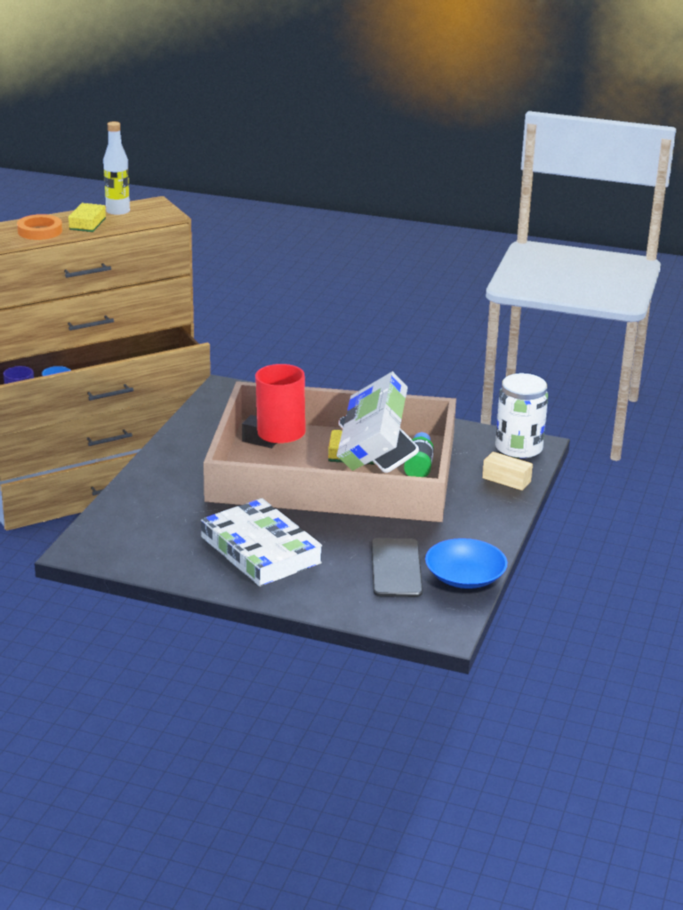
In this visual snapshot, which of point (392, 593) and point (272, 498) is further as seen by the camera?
point (272, 498)

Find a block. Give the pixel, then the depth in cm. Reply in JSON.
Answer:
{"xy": [507, 470], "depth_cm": 273.3}

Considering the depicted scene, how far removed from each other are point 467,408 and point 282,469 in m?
2.21

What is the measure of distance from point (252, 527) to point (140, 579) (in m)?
0.20

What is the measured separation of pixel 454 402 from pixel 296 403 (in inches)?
11.72

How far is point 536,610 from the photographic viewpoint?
152.45 inches

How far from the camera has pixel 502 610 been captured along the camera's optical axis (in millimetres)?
3869

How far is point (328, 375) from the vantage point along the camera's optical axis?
16.215 feet

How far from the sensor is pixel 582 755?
3407 millimetres

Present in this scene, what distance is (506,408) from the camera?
9.152 feet

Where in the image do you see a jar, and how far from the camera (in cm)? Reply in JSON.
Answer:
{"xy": [521, 416], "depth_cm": 278.1}

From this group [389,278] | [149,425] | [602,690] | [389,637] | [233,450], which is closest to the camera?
[389,637]

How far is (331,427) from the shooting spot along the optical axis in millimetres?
2905

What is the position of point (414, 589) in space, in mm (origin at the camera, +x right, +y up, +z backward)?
(113, -207, -2450)

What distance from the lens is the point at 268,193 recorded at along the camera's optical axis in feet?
20.39

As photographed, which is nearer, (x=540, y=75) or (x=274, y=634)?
(x=274, y=634)

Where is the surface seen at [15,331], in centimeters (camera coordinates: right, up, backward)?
(-81.3, 30.7, -397.6)

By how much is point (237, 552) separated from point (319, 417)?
0.48 meters

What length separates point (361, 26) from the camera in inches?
228.02
